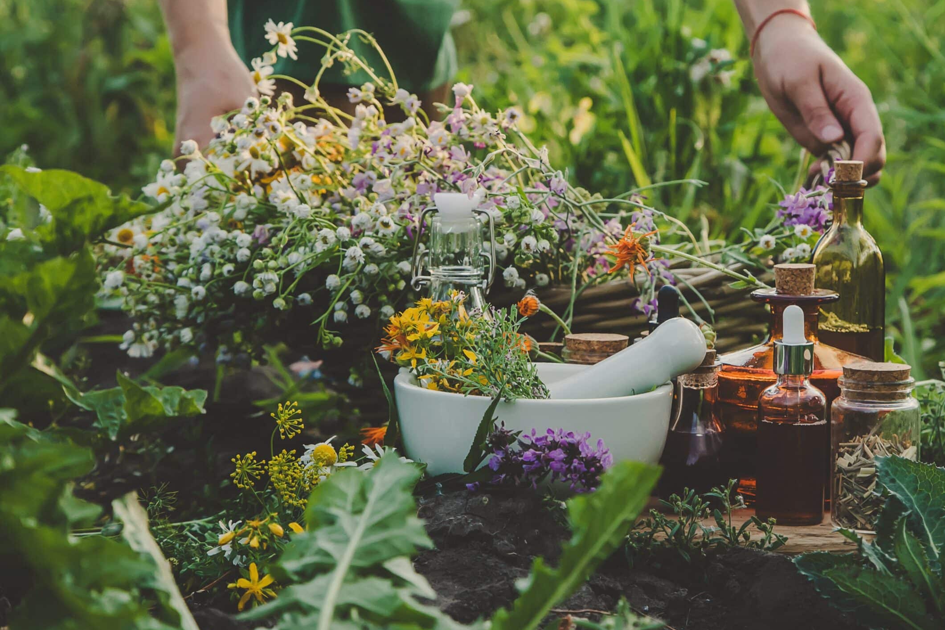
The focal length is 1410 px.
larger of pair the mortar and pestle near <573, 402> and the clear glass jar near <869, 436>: mortar and pestle
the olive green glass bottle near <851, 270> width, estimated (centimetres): 4
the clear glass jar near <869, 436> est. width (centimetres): 4
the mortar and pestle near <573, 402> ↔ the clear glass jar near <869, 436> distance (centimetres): 15
